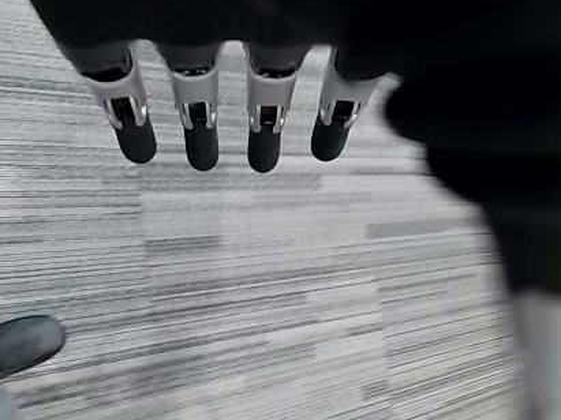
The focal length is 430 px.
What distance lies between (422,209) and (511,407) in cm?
49.2

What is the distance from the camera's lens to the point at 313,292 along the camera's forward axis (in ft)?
2.379

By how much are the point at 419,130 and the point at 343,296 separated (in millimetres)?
699

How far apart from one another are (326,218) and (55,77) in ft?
1.527

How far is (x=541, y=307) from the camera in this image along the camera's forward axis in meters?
0.097

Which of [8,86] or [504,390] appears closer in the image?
[8,86]

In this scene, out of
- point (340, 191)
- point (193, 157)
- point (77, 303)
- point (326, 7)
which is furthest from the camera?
point (340, 191)

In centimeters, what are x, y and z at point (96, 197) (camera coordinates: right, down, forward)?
(-26.0, -1.7, 59.7)

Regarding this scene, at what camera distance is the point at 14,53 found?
1.910 ft

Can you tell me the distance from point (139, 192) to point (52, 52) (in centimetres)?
21.8

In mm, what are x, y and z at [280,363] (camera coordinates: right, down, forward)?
(0, 253, 677)

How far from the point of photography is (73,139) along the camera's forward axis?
23.52 inches

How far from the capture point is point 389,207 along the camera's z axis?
827mm

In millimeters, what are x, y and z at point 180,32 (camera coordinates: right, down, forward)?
(-18, -32, 81)

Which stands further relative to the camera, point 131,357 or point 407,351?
point 407,351

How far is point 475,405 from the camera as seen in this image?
2.860 feet

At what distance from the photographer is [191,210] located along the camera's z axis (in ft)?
2.129

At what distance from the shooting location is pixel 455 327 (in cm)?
87.2

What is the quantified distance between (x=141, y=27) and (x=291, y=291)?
650 mm

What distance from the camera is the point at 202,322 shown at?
2.067 ft

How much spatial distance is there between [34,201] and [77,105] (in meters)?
0.146

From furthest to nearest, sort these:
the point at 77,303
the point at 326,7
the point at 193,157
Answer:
the point at 77,303 → the point at 193,157 → the point at 326,7

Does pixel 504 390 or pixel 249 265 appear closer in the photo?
pixel 249 265
